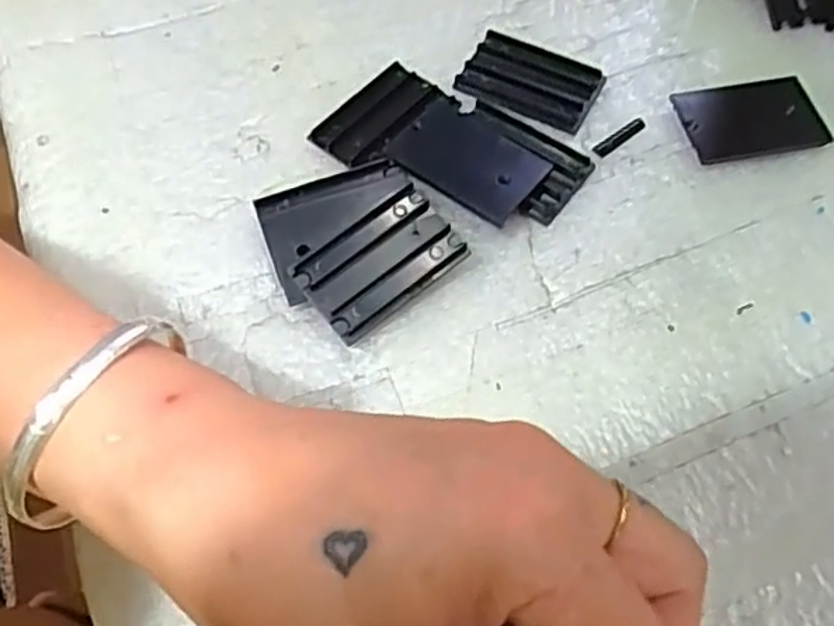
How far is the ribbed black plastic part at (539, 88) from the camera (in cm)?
33.6
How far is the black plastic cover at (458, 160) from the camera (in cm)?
31.4
